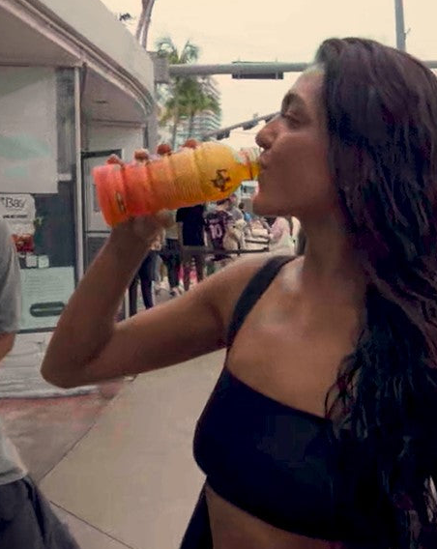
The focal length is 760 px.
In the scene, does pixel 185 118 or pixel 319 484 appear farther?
pixel 185 118

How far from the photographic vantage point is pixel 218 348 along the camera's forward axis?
1.47 metres

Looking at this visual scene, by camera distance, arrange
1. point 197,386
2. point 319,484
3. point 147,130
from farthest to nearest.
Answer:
point 147,130 → point 197,386 → point 319,484

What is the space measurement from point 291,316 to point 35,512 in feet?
3.52

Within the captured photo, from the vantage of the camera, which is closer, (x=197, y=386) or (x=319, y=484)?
(x=319, y=484)

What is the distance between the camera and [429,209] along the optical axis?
1.17 meters

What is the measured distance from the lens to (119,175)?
137cm

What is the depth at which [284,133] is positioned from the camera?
1190 millimetres

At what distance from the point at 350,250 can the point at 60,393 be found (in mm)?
5342

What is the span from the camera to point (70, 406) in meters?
6.04

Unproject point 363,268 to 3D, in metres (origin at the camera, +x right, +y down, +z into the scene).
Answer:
(0.23, -0.01, 1.18)

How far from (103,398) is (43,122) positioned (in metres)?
2.30

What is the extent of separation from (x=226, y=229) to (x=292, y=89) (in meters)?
10.9

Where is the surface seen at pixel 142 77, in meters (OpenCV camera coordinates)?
(-0.82, -2.14, 8.24)

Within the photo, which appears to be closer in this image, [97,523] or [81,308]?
[81,308]

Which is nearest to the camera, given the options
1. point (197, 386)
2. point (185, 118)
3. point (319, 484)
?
point (319, 484)

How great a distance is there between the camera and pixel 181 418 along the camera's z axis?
5705mm

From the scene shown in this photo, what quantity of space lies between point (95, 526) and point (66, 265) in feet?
9.12

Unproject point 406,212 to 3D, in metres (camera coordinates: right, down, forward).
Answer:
(0.29, -0.10, 1.16)

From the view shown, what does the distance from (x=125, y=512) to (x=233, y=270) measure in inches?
117

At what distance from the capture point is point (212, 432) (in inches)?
47.3

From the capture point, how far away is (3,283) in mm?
2042

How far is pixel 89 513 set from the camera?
4.04m
